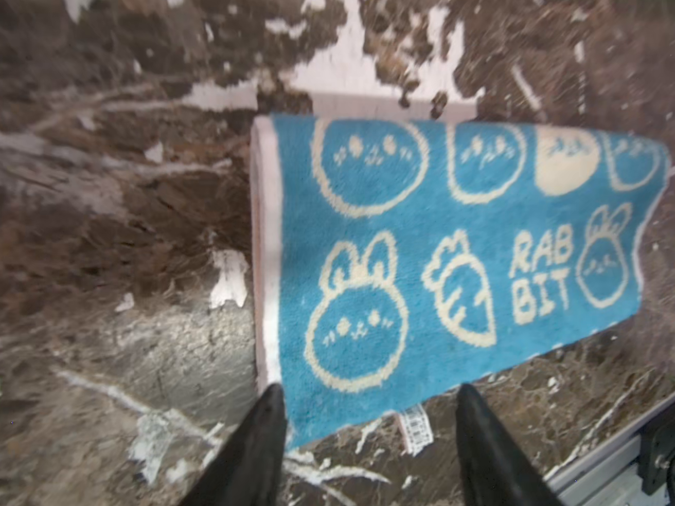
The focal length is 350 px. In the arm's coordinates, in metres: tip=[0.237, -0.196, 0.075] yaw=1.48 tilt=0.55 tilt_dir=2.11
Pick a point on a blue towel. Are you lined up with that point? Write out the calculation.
Blue towel: at (448, 246)
Going straight down, the gripper lands at: (304, 318)
Gap right in the image ~ 0.075 m
Gap up in the image ~ 0.020 m
Image right, in the arm's axes = (cos(yaw), sin(yaw)) = (cos(1.48), sin(1.48)) = (0.091, 0.996)
Image up, in the arm's axes = (-sin(yaw), cos(yaw)) = (-0.996, 0.091)
Move = gap right * image right + gap up * image up = 0.075 * (0.091, 0.996) + 0.020 * (-0.996, 0.091) = (-0.013, 0.077) m
New position = tip + move = (0.237, -0.196) + (-0.013, 0.077) = (0.224, -0.119) m
Distance to move = sqrt((-0.013)**2 + 0.077**2) = 0.078 m
Lined up (within 0.02 m)? 0.078 >= 0.02, so no
